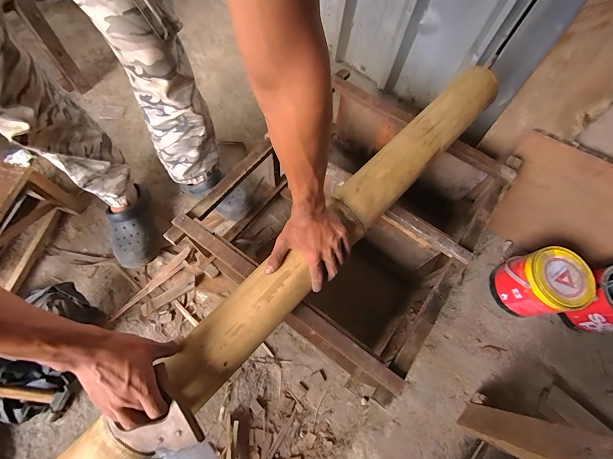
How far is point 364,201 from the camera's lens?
0.534 metres

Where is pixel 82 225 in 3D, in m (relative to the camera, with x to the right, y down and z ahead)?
(-0.686, -0.011, 0.910)

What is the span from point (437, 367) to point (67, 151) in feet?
3.241

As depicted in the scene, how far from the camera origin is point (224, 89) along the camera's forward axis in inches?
44.33

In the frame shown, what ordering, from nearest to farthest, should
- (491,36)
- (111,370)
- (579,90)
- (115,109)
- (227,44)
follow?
(111,370), (579,90), (491,36), (115,109), (227,44)

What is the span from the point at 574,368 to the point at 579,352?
0.159 feet

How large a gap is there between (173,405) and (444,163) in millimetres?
812

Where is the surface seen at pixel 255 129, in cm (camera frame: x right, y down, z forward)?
(-18.6, -36.7, 108.4)

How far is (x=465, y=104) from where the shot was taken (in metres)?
0.598

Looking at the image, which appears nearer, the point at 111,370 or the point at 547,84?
the point at 111,370

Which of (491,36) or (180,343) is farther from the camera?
(491,36)

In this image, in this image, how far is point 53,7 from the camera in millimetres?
1234

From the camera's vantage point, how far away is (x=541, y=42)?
72.7 cm

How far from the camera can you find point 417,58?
1.017 metres

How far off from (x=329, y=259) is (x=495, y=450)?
0.538 meters

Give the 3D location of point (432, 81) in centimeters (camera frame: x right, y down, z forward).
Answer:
(43.2, -50.5, 101.5)

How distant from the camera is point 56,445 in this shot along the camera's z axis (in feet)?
2.220

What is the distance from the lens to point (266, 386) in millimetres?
752

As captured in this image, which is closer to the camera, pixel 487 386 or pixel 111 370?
pixel 111 370

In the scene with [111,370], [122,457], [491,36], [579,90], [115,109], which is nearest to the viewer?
[111,370]

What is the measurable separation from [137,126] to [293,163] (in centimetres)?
94.3

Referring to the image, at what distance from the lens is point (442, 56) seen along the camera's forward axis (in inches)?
36.74

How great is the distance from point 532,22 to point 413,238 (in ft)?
2.091
